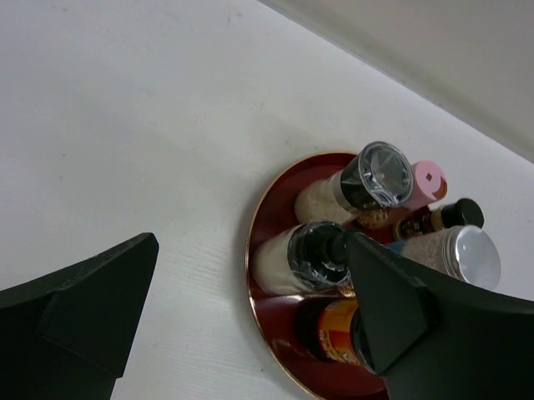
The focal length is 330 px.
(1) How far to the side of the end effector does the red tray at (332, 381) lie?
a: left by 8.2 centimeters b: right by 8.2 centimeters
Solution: b
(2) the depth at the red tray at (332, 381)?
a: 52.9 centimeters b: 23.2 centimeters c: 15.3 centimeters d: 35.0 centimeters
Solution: d
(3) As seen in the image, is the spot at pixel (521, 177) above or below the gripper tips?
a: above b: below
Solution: a
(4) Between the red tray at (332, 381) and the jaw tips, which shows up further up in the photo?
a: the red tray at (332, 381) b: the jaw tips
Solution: b
